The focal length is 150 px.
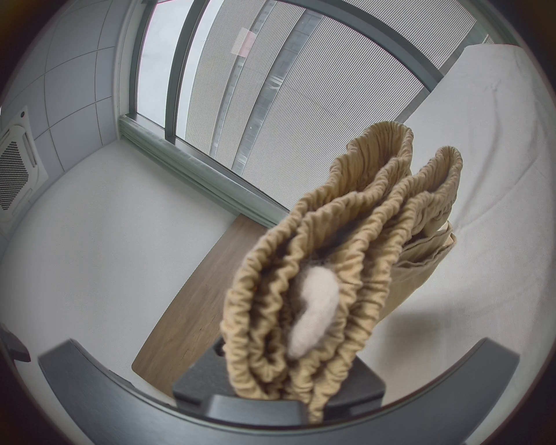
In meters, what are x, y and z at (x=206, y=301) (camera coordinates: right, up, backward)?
(-0.484, -0.529, -0.884)

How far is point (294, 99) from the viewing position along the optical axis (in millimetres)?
748

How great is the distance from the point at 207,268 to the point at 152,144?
1354mm

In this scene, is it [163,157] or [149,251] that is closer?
[149,251]

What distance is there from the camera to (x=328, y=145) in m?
0.866

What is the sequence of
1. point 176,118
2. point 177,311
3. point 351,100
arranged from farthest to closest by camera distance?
point 176,118 → point 177,311 → point 351,100

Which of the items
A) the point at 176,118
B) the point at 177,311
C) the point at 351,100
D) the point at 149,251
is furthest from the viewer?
the point at 176,118

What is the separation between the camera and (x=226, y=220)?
1391mm

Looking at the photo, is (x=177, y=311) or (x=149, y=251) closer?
(x=177, y=311)

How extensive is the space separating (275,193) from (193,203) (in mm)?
795

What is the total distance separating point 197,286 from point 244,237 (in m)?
0.543

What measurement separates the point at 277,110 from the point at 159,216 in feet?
4.122

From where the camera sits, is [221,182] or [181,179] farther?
[181,179]

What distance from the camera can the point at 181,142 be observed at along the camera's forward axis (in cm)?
126.2

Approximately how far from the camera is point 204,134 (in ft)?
3.773

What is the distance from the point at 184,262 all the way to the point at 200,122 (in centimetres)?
118.3

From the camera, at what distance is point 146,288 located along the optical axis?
0.788 metres

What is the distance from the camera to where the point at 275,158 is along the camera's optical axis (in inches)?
42.76

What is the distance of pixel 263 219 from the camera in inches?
52.82

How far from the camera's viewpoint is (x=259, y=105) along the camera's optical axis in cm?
84.7

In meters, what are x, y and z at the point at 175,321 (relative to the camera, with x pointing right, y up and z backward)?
(-0.649, -0.625, -0.734)

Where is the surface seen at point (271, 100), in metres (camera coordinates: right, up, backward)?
(-0.042, 0.790, -0.802)

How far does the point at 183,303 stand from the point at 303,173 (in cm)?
123.8
